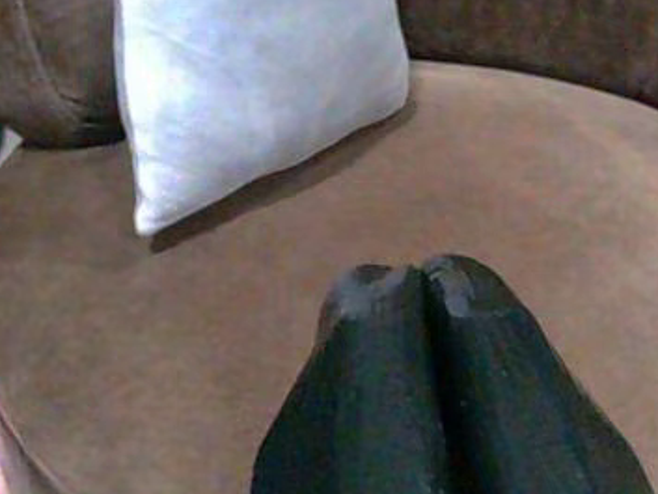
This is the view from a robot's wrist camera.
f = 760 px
I want the one farther from the camera, the surface at x=461, y=73 or the surface at x=224, y=36. Answer in a sentence. Of the two, the surface at x=461, y=73 and the surface at x=224, y=36, the farther is the surface at x=461, y=73.
Give me the direct distance from the surface at x=485, y=127 to the surface at x=230, y=269. I need it in centimeters. A rough figure will do. Answer in a sentence. The vector from the surface at x=485, y=127 to the surface at x=230, y=269 has a length of 26 cm.
Which sits further from the lens, the surface at x=485, y=127 or the surface at x=230, y=269? Answer in a sentence. Between the surface at x=230, y=269 and the surface at x=485, y=127, the greater distance from the camera belongs to the surface at x=485, y=127.
How far away from the viewer does the surface at x=189, y=150 sit (centimeters)? A rough figure will do. Answer in a sentence. The surface at x=189, y=150 has a depth from the camera of 49 cm.
Would the surface at x=616, y=392 be more than 77 cm from the camera in this shot? (yes/no) no
what is distance of the surface at x=554, y=284 to the camera
I need it in centimeters. A rough figure will do. Answer in a sentence. The distance between the lens and the surface at x=554, y=284 is 50 cm.
